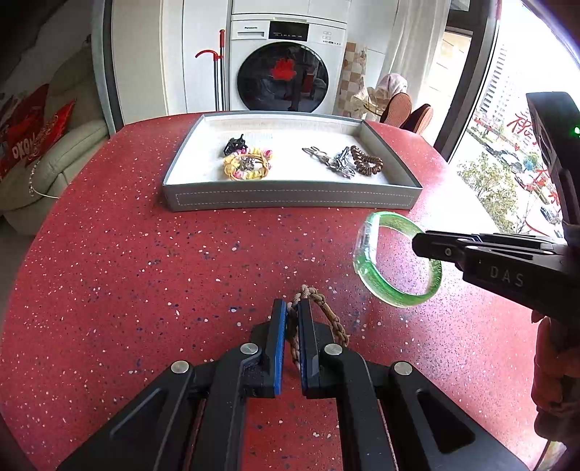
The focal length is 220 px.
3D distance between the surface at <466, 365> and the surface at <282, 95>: 131 centimeters
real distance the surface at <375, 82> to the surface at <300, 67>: 49 centimeters
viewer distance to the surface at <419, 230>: 16 centimeters
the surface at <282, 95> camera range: 102 centimeters
